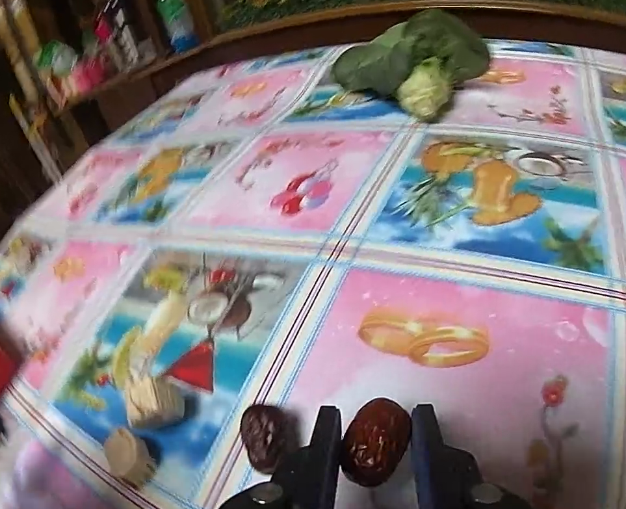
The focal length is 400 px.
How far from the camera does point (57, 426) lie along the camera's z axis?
174mm

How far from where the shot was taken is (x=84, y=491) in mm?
141

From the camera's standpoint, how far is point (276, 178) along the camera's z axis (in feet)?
0.92

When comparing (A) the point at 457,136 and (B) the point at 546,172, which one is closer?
(B) the point at 546,172

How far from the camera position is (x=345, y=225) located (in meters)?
0.22

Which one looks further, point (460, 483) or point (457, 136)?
point (457, 136)

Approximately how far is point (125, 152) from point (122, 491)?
41.2 cm

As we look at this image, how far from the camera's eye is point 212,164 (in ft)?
1.09

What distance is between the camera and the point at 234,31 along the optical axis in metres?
1.24

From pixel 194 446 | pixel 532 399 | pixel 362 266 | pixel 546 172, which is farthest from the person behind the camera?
pixel 546 172

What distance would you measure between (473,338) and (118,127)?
1783 millimetres

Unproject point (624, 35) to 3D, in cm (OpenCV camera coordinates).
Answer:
(75.2, -62.2, 68.6)

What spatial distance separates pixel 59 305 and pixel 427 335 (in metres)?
0.26

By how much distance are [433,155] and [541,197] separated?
0.263 feet

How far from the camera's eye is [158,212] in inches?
11.78

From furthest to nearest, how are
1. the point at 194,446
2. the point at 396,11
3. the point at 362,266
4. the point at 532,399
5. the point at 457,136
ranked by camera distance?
the point at 396,11
the point at 457,136
the point at 362,266
the point at 194,446
the point at 532,399

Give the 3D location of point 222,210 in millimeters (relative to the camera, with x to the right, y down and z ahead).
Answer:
(-62, -31, 270)

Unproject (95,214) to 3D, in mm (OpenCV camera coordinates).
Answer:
(-210, -45, 347)

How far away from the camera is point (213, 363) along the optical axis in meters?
0.17

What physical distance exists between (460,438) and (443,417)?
1.0 centimetres

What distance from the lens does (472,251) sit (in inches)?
7.11

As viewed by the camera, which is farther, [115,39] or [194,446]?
[115,39]

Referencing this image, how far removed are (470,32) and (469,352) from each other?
0.26m
